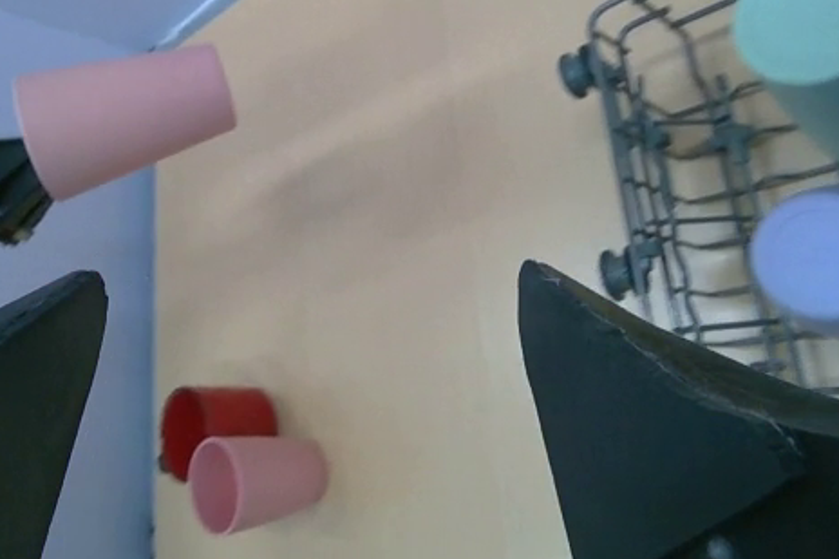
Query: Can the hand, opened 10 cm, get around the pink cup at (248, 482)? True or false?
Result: true
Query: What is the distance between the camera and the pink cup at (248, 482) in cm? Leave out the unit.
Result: 57.7
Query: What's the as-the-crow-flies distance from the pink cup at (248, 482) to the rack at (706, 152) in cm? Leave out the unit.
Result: 41.9
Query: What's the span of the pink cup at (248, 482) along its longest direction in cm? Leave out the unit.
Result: 11.8
